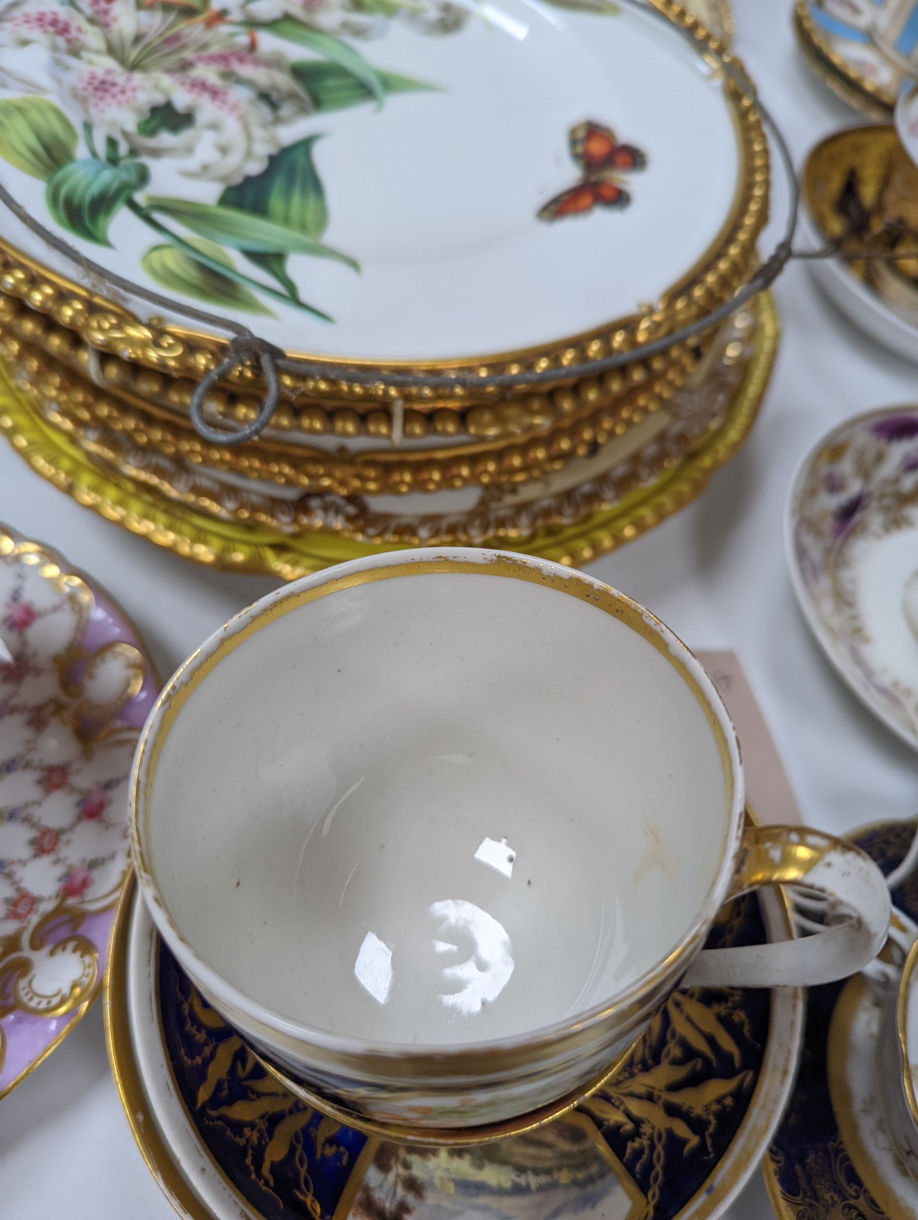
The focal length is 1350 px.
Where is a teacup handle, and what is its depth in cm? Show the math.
Position in the image: (810, 950)
Edges: (681, 985), (866, 853)
Apparent span = sqrt((866 - 681)**2 + (985 - 853)**2) = 227 px
Real span ~ 3.0 cm
Distance from the camera = focal length * real span / apparent span = 1350 * 3.0 / 227 = 17.8 cm
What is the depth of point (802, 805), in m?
0.246
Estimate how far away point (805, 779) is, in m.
0.248
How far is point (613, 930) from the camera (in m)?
0.211
